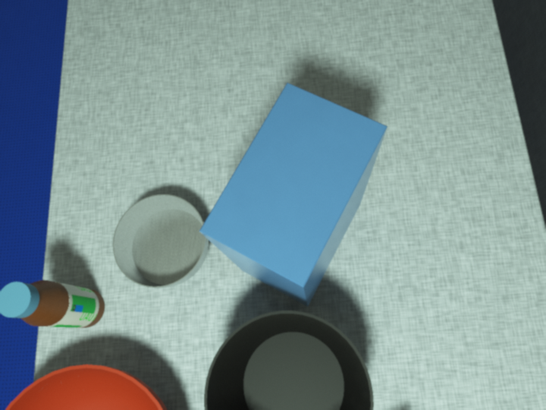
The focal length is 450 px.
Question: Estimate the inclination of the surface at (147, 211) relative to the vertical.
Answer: Approximately 12 deg

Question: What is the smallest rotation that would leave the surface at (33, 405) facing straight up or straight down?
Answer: Approximately 70 deg

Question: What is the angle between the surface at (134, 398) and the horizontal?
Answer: Approximately 42 deg

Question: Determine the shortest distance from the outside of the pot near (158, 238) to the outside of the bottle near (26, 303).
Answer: Approximately 4 centimeters

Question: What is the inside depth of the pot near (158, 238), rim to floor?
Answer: Approximately 4 centimeters

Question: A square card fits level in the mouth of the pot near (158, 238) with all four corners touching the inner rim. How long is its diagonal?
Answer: Approximately 10 centimeters

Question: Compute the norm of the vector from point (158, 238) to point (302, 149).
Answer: Approximately 26 centimeters

